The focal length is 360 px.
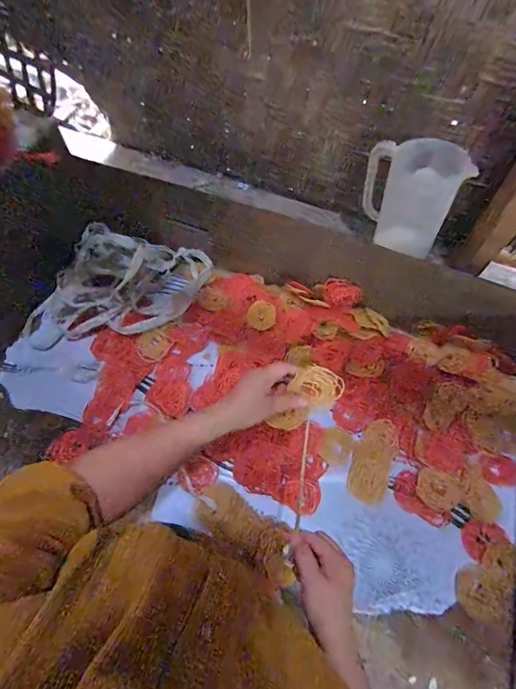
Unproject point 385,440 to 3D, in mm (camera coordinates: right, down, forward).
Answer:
(215, 164, 617)

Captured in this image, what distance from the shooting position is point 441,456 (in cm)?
59.8

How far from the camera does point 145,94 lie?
72.5 cm

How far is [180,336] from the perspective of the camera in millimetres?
688

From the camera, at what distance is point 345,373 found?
26.25 inches

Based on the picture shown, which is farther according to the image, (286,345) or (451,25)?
(286,345)

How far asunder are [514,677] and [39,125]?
1062mm

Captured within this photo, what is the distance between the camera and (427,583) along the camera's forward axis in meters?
0.522

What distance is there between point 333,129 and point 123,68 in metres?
0.415

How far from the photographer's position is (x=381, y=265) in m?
0.699

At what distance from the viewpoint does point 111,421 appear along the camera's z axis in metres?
0.606

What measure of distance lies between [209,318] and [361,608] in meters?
0.524

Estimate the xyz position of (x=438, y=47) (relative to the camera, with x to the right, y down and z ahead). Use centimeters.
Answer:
(23.2, -38.2, 48.3)

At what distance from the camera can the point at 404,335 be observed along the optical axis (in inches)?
27.06

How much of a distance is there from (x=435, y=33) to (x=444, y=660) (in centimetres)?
82.7

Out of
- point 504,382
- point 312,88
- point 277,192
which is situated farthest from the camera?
point 277,192

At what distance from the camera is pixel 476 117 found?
0.522 m

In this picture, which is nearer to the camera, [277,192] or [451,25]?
[451,25]

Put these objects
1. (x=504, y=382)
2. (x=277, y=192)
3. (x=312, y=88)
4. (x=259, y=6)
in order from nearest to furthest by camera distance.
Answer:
1. (x=259, y=6)
2. (x=312, y=88)
3. (x=504, y=382)
4. (x=277, y=192)

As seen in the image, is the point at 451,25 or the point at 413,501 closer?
the point at 451,25

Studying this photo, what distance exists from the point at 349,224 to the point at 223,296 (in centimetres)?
28.0

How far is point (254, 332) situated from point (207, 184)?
0.346m

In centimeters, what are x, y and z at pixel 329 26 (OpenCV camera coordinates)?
(9.6, -42.8, 50.1)
